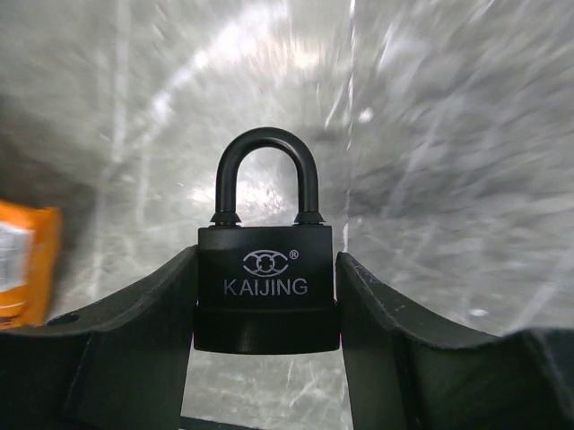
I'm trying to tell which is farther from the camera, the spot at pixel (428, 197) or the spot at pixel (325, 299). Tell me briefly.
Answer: The farther one is the spot at pixel (428, 197).
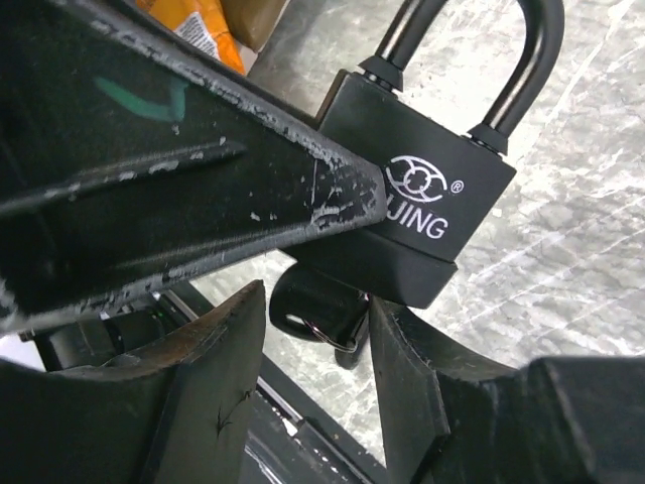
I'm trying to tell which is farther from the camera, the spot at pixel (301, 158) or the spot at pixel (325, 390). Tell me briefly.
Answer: The farther one is the spot at pixel (325, 390).
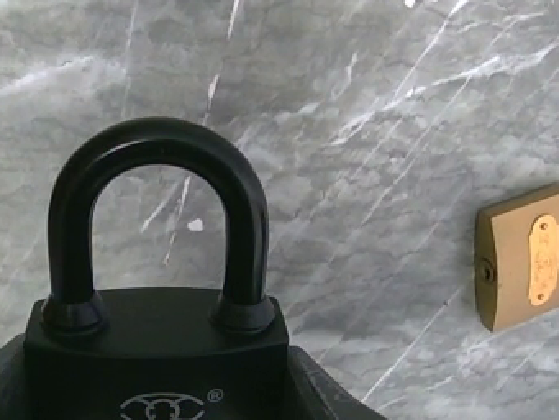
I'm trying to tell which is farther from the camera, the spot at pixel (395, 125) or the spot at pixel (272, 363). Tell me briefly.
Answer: The farther one is the spot at pixel (395, 125).
